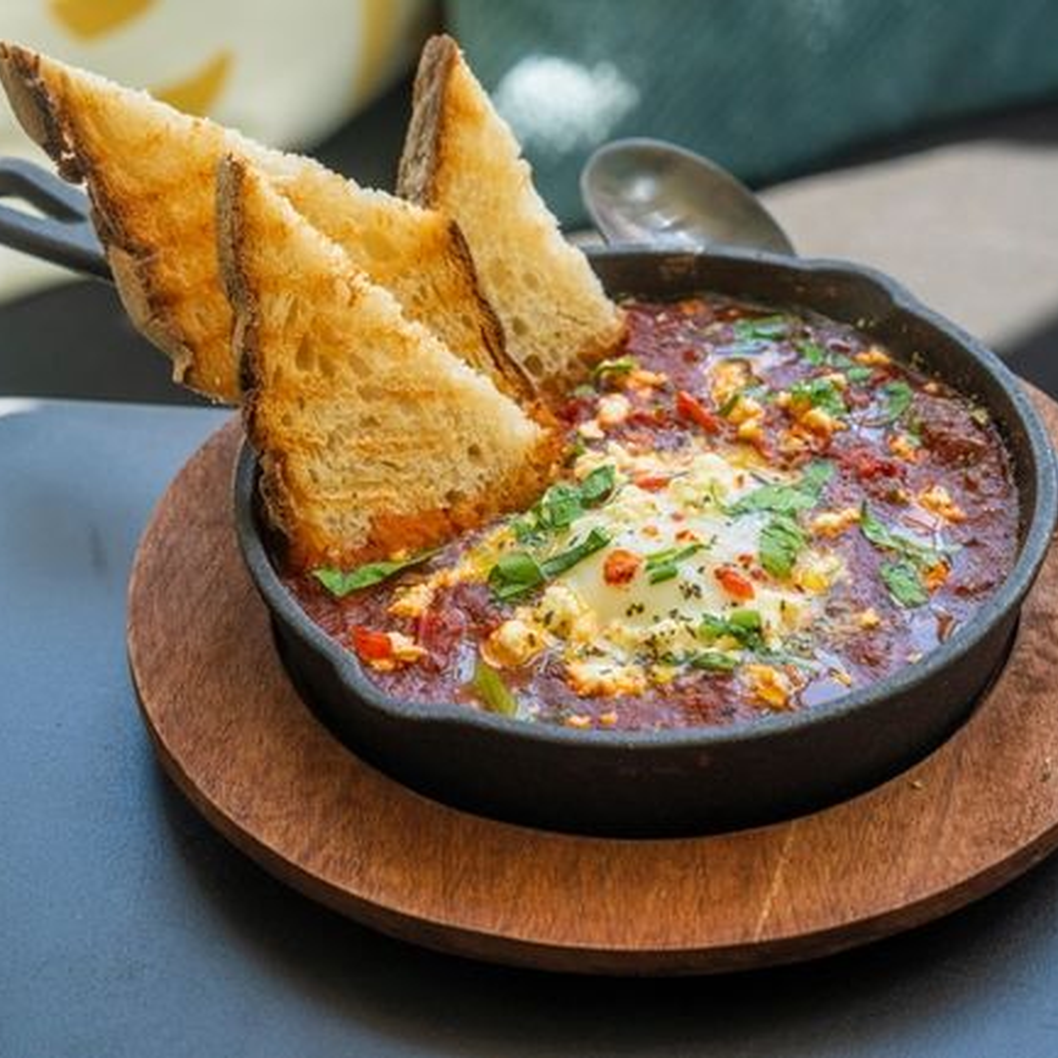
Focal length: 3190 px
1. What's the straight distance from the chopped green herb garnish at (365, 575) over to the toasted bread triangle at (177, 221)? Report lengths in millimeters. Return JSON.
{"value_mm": 81}
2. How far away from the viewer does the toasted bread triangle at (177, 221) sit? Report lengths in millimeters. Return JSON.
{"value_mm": 630}
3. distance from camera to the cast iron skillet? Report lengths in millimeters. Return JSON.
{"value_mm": 554}
